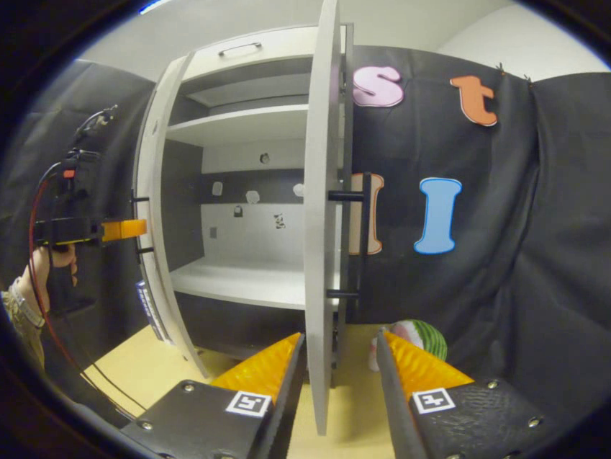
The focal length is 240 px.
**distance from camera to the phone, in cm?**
Not in view

